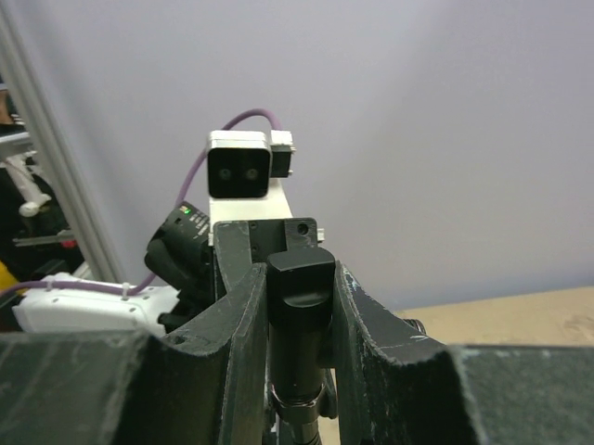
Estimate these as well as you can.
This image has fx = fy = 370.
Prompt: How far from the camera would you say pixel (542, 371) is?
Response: about 3.1 cm

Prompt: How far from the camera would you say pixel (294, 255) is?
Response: about 13.6 cm

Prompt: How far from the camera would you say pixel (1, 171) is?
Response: about 122.6 cm

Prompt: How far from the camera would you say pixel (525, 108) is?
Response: about 58.4 cm

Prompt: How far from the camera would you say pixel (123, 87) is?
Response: about 54.4 cm

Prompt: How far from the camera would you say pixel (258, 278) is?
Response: about 12.4 cm

